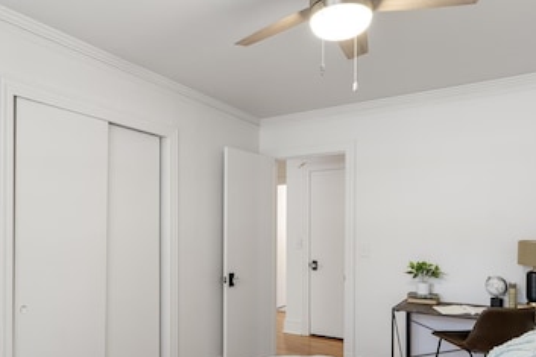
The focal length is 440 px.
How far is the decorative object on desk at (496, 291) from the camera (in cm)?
323.8
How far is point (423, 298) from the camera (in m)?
3.533
